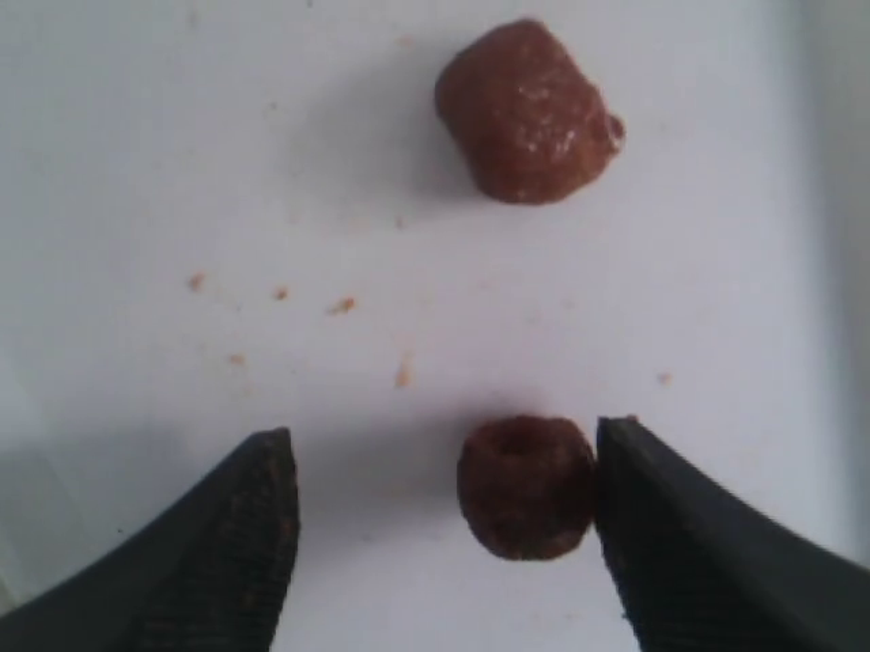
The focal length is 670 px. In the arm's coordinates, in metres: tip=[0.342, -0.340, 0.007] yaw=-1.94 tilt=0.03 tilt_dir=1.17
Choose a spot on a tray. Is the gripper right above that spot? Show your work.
Tray: pixel (340, 306)
Where the gripper would land: (443, 420)
Offset right in the picture ≈ -0.020 m
Offset up in the picture ≈ 0.024 m
Picture right, in the arm's axes = (cos(yaw), sin(yaw)) = (cos(-1.94), sin(-1.94)) = (-0.361, -0.933)
Picture up, in the arm's axes = (-sin(yaw), cos(yaw)) = (0.933, -0.361)
Move = offset right × picture right + offset up × picture up = -0.020 × (-0.361, -0.933) + 0.024 × (0.933, -0.361) = (0.030, 0.010) m
Target = tip + move = (0.342, -0.340) + (0.030, 0.010) = (0.372, -0.330) m
Distance to move = √(0.030² + 0.010²) = 0.032 m
Lined up (within 0.02 m)? 0.032 ≥ 0.02, so no
